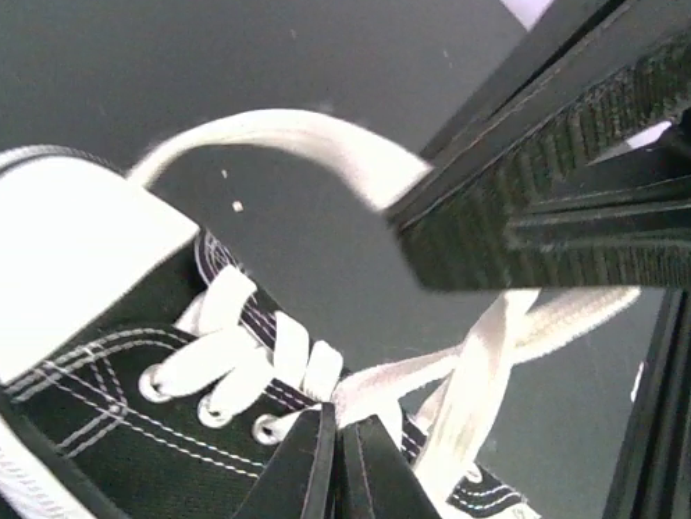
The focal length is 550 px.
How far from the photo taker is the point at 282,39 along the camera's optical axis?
0.323 metres

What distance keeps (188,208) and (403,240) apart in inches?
6.36

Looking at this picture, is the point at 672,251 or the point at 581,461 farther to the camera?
the point at 581,461

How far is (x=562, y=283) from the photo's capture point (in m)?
0.082

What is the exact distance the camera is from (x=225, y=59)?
28.3 centimetres

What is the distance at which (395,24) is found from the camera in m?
0.421

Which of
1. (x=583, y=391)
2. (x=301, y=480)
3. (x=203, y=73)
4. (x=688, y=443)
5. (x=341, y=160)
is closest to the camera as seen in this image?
(x=301, y=480)

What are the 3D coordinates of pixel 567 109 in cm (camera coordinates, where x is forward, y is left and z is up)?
(6.6, -2.7, 1.8)

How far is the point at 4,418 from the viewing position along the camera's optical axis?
126 mm

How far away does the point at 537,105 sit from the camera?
2.87 inches

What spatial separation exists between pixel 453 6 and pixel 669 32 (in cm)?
50.8

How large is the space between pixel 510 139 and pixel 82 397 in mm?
115

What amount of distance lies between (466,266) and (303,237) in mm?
175

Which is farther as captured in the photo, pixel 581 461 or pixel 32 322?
pixel 581 461

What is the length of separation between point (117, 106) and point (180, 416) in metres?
0.145

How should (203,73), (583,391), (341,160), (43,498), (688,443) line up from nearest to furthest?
(341,160) → (43,498) → (203,73) → (583,391) → (688,443)

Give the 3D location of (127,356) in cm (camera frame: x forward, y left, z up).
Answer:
(13.8, 5.6, -2.5)

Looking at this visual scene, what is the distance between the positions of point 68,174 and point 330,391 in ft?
0.312

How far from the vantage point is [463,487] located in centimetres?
14.6

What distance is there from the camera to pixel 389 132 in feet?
1.105

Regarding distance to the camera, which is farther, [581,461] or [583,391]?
[583,391]

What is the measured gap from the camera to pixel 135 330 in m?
0.140

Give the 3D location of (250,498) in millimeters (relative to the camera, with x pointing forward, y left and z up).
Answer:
(62, 11, -27)
